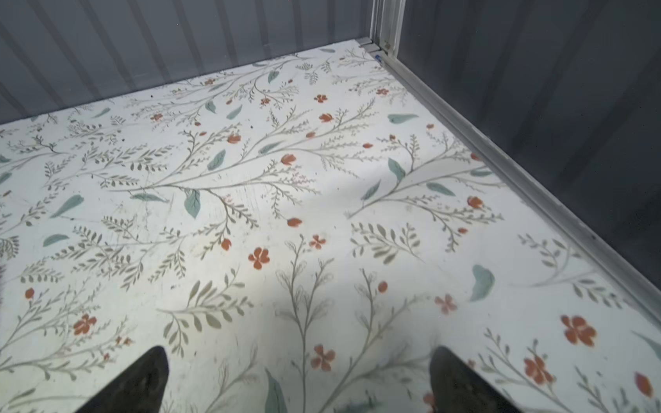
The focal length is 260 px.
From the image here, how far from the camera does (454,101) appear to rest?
0.370 meters

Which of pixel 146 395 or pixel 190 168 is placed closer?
pixel 146 395

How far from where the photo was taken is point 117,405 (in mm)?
60

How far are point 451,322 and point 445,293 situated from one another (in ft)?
0.056

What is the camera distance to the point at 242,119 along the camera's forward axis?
30.7cm

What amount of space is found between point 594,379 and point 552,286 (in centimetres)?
4.8

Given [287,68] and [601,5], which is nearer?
[601,5]

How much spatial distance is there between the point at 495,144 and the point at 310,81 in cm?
23.6

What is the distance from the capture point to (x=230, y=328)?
163mm

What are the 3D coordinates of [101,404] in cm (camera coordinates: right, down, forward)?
(-5.7, 4.6, 5.9)

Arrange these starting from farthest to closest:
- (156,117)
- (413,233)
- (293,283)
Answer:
(156,117) → (413,233) → (293,283)

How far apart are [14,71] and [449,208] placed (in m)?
0.585

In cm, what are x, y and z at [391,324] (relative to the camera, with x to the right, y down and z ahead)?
(3.6, 6.8, 16.6)

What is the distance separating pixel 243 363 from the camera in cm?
15.1

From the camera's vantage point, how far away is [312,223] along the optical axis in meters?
0.214

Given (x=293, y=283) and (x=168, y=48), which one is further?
(x=168, y=48)

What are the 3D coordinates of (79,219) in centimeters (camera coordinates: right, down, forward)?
(-23.4, 1.1, 21.9)

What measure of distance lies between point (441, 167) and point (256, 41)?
35.4cm

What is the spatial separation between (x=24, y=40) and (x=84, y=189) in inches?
10.35

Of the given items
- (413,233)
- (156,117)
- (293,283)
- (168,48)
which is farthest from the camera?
(168,48)

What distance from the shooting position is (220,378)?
146 mm

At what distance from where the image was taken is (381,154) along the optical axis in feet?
0.858

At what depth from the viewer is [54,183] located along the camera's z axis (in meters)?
0.249
